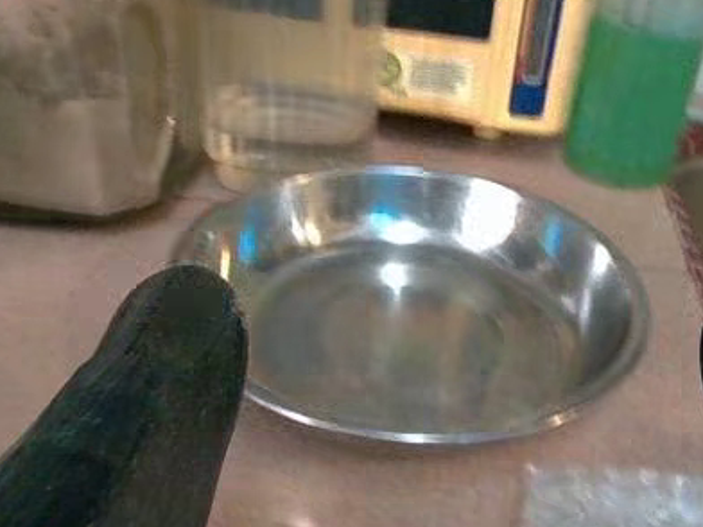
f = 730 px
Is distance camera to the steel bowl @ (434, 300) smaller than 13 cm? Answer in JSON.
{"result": false}

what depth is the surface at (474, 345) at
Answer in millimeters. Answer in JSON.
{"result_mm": 265}

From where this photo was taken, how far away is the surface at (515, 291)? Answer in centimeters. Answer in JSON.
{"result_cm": 28.5}

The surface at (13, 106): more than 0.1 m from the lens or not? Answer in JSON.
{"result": true}

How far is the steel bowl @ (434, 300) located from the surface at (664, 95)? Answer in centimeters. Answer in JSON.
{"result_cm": 17.6}

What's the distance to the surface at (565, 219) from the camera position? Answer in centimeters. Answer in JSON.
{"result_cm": 28.3}

